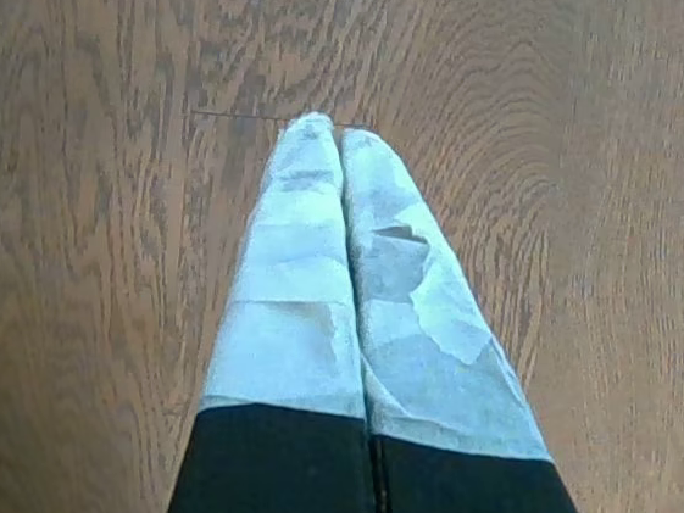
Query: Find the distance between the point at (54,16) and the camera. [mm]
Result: 503 millimeters, roughly.
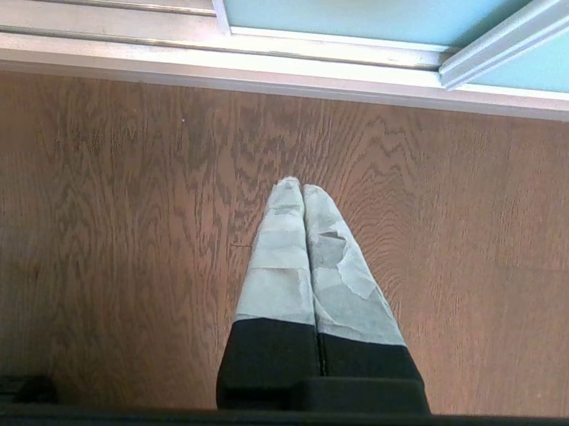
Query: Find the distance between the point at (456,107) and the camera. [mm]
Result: 539 millimeters, roughly.
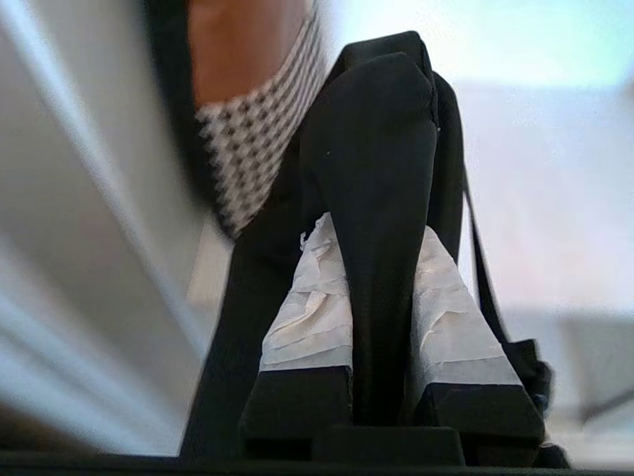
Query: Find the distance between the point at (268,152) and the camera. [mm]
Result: 500 millimeters, roughly.
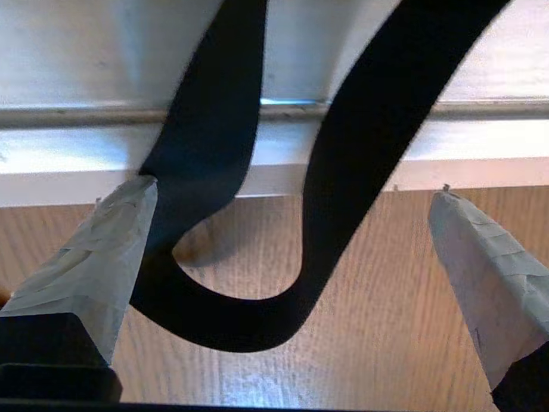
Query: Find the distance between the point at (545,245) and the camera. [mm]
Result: 271 millimeters, roughly.
